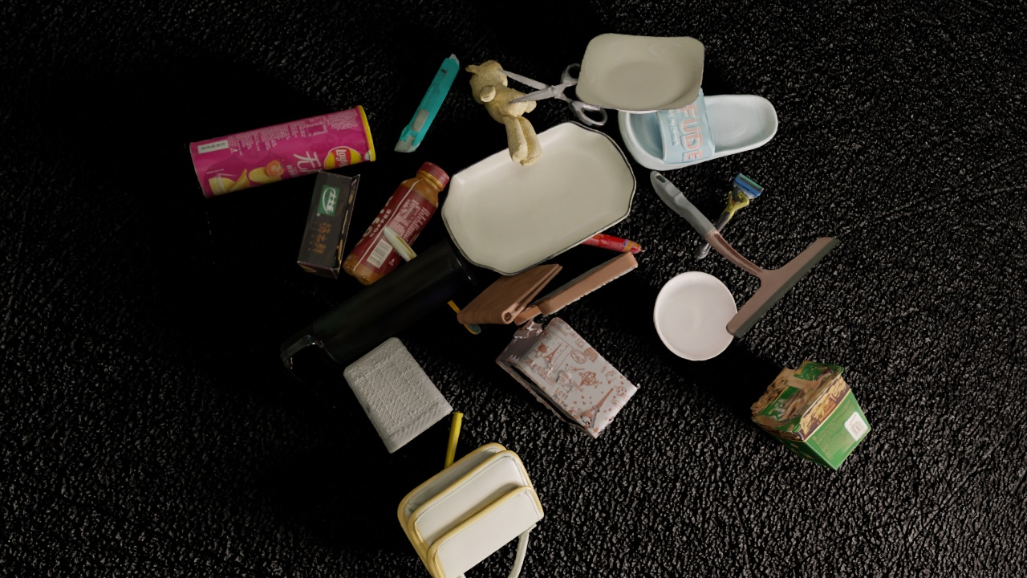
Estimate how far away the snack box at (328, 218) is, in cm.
88.7
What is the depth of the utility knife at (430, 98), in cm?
98.3
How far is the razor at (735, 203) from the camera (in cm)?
104.9
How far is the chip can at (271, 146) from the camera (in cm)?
91.3
